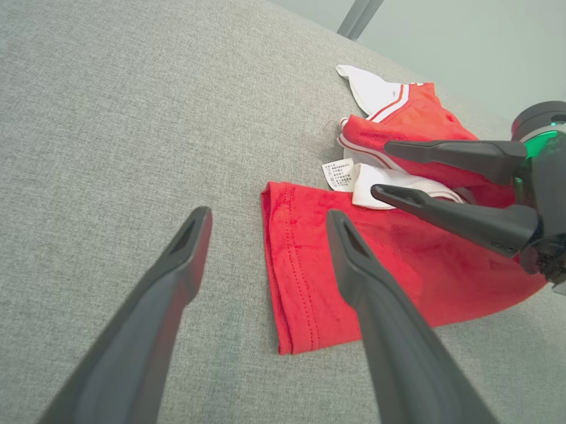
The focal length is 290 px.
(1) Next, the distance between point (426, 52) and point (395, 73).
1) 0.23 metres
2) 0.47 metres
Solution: 2) 0.47 metres
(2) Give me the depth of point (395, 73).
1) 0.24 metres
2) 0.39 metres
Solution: 2) 0.39 metres
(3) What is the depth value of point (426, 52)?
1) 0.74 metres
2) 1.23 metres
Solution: 1) 0.74 metres
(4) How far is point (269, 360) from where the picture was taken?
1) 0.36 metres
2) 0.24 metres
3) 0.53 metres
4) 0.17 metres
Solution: 4) 0.17 metres
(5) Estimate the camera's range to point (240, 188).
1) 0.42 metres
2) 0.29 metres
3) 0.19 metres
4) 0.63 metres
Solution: 3) 0.19 metres
